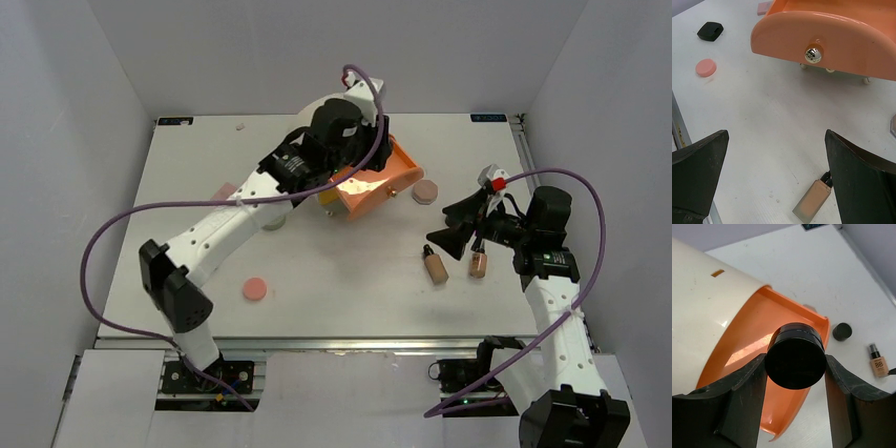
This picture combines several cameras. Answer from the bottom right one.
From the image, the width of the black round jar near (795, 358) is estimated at forty-three millimetres.
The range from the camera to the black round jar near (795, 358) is one hundred thirty-three millimetres.
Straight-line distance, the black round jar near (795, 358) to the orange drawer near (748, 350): one hundred seventy-two millimetres.
